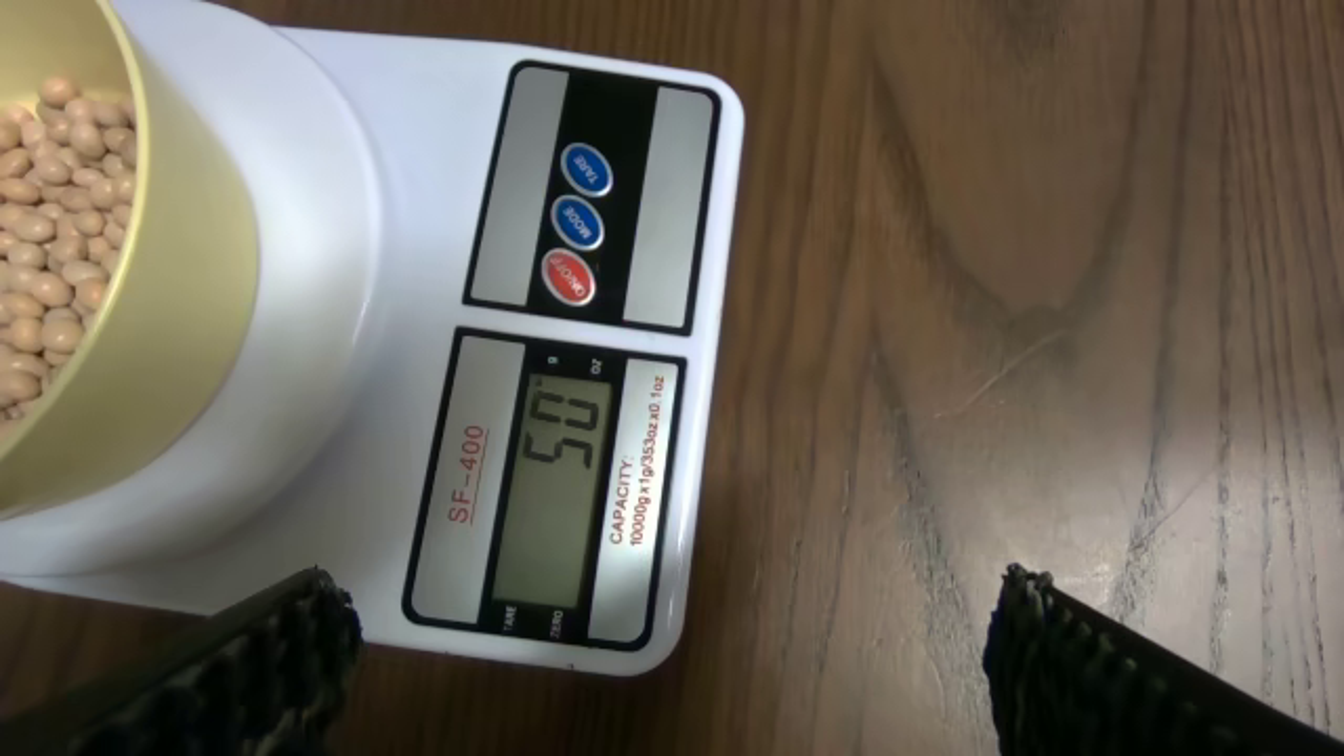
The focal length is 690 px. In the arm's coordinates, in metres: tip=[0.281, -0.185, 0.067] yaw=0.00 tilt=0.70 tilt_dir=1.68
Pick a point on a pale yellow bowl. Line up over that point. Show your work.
Pale yellow bowl: pixel (141, 376)
Where the gripper would land: (700, 588)
Offset right in the image ≈ -0.091 m
Offset up in the image ≈ 0.036 m
Image right, in the arm's axes = (cos(yaw), sin(yaw)) = (cos(0.00), sin(0.00)) = (1.000, 0.000)
Image up, in the arm's axes = (-sin(yaw), cos(yaw)) = (0.000, 1.000)
Move = offset right · image right + offset up · image up = -0.091 · (1.000, 0.000) + 0.036 · (0.000, 1.000) = (-0.091, 0.036) m
Goal = tip + move = (0.281, -0.185) + (-0.091, 0.036) = (0.190, -0.149) m
Distance to move = √((-0.091)² + 0.036²) = 0.098 m
Lined up before the move (within 0.02 m)? 0.098 ≥ 0.02, so no
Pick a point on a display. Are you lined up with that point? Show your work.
Display: pixel (561, 431)
Where the gripper would land: (700, 588)
Offset right in the image ≈ -0.032 m
Offset up in the image ≈ 0.036 m
Image right, in the arm's axes = (cos(yaw), sin(yaw)) = (cos(0.00), sin(0.00)) = (1.000, 0.000)
Image up, in the arm's axes = (-sin(yaw), cos(yaw)) = (0.000, 1.000)
Move = offset right · image right + offset up · image up = -0.032 · (1.000, 0.000) + 0.036 · (0.000, 1.000) = (-0.032, 0.036) m
Goal = tip + move = (0.281, -0.185) + (-0.032, 0.036) = (0.249, -0.149) m
Distance to move = √((-0.032)² + 0.036²) = 0.048 m
Lined up (within 0.02 m)? 0.048 ≥ 0.02, so no
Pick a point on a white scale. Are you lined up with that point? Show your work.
White scale: pixel (442, 448)
Where the gripper would land: (700, 588)
Offset right in the image ≈ -0.059 m
Offset up in the image ≈ 0.031 m
Image right, in the arm's axes = (cos(yaw), sin(yaw)) = (cos(0.00), sin(0.00)) = (1.000, 0.000)
Image up, in the arm's axes = (-sin(yaw), cos(yaw)) = (0.000, 1.000)
Move = offset right · image right + offset up · image up = -0.059 · (1.000, 0.000) + 0.031 · (0.000, 1.000) = (-0.059, 0.031) m
Goal = tip + move = (0.281, -0.185) + (-0.059, 0.031) = (0.222, -0.154) m
Distance to move = √((-0.059)² + 0.031²) = 0.067 m
Lined up (within 0.02 m)? 0.067 ≥ 0.02, so no
